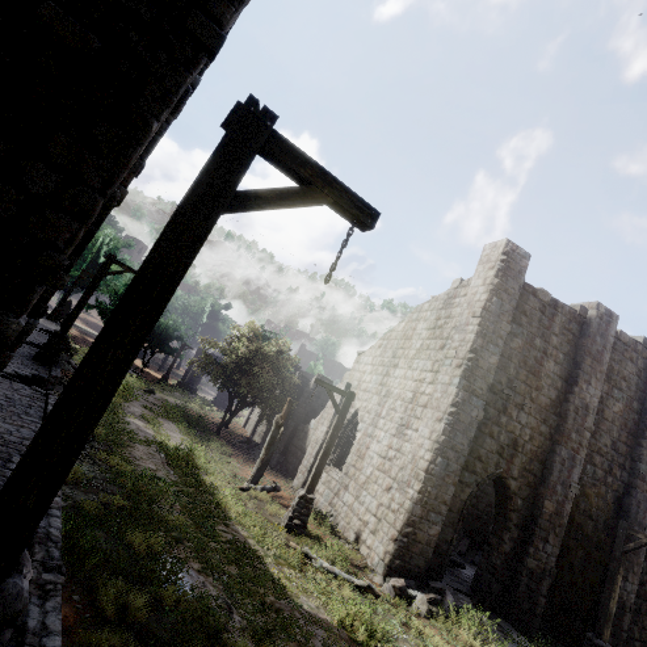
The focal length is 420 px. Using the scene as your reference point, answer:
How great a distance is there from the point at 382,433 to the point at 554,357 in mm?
7580

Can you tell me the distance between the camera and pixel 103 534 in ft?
28.0

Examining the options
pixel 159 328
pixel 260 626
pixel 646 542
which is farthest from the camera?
pixel 159 328

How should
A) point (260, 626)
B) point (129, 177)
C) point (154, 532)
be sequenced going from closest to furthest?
point (260, 626) < point (129, 177) < point (154, 532)

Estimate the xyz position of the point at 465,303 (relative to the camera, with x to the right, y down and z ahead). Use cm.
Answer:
(558, -80, 1613)

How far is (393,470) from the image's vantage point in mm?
16154

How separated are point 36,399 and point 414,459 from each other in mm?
11428

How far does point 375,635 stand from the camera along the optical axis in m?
9.02

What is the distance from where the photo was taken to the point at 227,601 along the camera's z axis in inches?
312

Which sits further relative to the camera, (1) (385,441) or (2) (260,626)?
(1) (385,441)

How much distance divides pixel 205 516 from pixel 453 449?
796 centimetres

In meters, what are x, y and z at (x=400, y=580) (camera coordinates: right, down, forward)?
(2.23, 7.17, 12.36)

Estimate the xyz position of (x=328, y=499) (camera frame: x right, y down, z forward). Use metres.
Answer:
(0.32, 7.87, 19.73)

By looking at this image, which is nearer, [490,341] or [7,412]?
[7,412]

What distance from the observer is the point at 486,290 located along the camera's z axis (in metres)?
15.2

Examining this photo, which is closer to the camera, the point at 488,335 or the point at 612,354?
the point at 488,335

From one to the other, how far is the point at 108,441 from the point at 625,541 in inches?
691

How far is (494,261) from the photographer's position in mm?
15539

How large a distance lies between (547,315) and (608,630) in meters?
10.2

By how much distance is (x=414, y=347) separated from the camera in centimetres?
1901

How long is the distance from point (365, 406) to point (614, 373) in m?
10.9

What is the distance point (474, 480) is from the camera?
14.9m

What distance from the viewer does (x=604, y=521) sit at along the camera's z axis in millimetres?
16602
